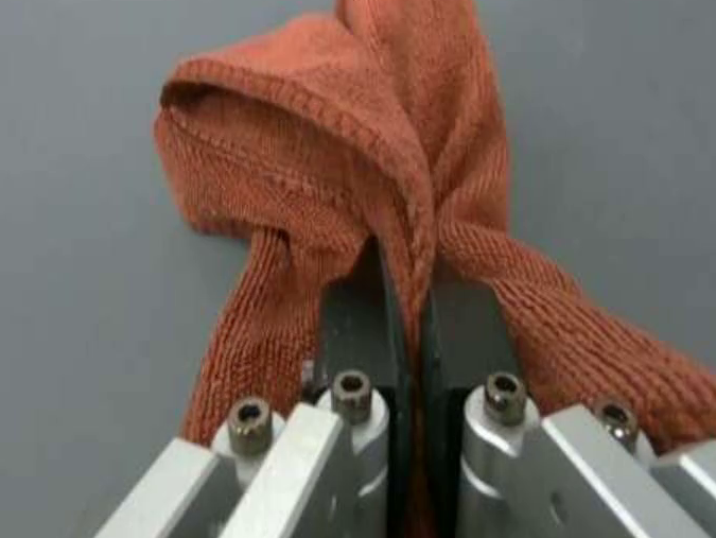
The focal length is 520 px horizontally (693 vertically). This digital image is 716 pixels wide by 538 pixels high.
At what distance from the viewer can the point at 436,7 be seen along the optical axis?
162mm

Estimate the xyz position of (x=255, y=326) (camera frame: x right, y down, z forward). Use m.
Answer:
(-0.028, 0.012, 0.143)

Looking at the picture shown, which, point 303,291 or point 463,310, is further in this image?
point 303,291

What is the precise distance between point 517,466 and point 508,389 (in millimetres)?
11

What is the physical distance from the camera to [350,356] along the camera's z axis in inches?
3.80

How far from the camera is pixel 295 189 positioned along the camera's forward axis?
0.151m

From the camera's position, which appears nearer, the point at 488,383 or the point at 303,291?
the point at 488,383

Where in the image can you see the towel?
(396, 131)

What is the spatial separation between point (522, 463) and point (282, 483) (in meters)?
0.038

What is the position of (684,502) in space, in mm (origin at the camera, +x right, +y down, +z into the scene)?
(46, 25, 74)

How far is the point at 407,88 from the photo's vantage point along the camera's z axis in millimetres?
161

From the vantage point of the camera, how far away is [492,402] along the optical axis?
0.086 metres

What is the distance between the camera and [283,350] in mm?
139

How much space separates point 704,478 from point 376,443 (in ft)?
0.153

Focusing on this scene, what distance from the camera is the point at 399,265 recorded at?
0.122 meters

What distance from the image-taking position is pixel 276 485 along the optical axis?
2.75 inches
